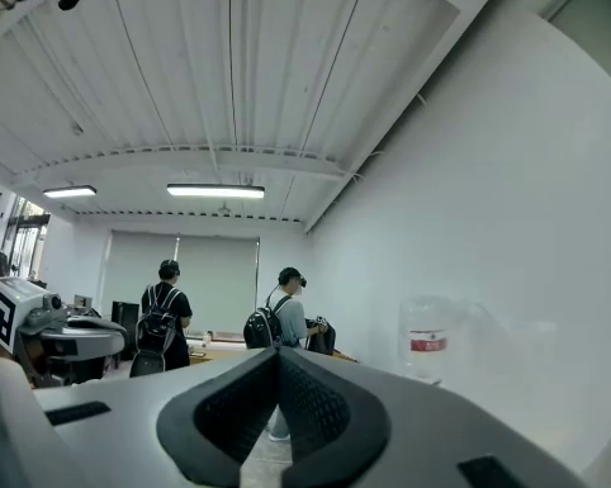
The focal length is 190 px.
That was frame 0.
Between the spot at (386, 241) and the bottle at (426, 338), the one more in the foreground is the bottle at (426, 338).
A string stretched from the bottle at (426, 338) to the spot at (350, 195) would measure 1.83 meters.
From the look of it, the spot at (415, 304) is 0.85 meters from the camera.
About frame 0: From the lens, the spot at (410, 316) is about 0.85 meters away.
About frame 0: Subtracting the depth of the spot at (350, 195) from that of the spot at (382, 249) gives -0.64 meters.
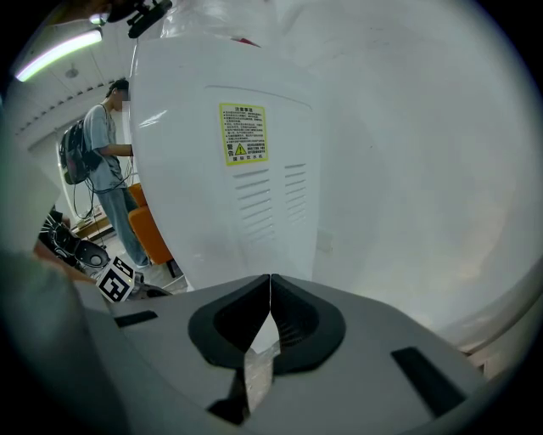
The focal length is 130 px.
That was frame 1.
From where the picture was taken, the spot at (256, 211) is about 0.17 meters away.
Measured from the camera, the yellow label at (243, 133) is 0.13 meters away.
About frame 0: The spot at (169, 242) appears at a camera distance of 3.05 meters.
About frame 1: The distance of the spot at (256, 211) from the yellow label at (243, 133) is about 0.10 meters.
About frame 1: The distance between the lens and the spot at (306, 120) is 0.18 meters.
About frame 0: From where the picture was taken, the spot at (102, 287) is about 2.47 meters away.
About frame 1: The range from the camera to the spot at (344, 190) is 0.33 meters.
